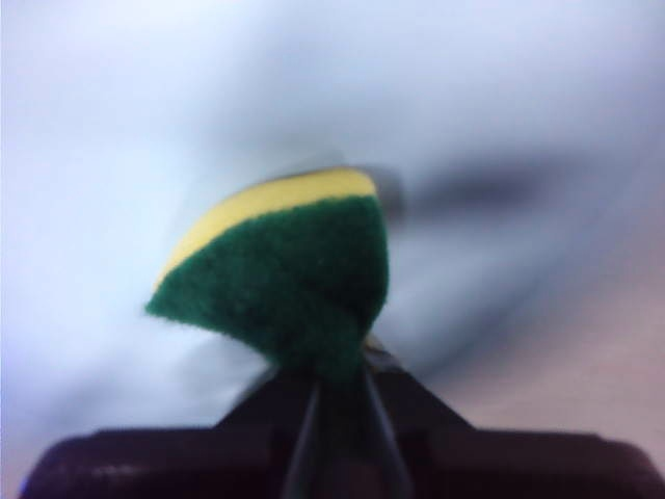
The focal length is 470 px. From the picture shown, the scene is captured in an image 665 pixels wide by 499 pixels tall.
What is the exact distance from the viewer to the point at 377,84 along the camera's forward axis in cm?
12.3

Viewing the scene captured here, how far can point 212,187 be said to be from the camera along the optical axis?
0.13 meters

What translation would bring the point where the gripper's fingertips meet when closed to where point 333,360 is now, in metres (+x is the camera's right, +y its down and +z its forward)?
(-0.002, 0.001, -0.023)

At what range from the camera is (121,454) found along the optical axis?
5.5cm

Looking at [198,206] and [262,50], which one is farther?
[198,206]

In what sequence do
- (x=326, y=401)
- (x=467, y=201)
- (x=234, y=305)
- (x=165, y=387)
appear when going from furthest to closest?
1. (x=165, y=387)
2. (x=467, y=201)
3. (x=234, y=305)
4. (x=326, y=401)

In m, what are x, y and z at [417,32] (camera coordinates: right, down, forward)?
(0.019, -0.055, 0.119)

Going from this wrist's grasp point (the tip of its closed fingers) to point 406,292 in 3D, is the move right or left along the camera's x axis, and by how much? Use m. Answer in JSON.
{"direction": "right", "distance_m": 0.024}

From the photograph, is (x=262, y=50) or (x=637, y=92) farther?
(x=637, y=92)

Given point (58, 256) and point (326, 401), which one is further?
point (58, 256)

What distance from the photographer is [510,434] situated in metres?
0.06

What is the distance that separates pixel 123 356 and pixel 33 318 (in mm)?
31

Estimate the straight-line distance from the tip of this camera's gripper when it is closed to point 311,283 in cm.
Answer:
1.9

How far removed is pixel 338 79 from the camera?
4.77 inches

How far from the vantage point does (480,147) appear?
5.50 inches

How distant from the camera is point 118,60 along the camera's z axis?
4.40 inches

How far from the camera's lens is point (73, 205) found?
0.429 feet

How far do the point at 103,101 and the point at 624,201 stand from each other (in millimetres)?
164

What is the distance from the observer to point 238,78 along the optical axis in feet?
0.39

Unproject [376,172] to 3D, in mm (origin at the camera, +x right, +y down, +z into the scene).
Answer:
(11, -23, 140)

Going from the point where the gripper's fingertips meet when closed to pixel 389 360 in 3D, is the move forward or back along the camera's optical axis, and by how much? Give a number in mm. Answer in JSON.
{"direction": "forward", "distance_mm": 46}

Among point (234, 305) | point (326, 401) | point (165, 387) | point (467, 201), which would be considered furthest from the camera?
point (165, 387)

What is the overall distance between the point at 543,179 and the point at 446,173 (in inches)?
1.33

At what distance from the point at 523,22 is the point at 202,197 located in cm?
9.9

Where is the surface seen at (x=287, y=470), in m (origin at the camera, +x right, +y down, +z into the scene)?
(-0.008, 0.032, 0.068)

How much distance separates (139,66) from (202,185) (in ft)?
0.11
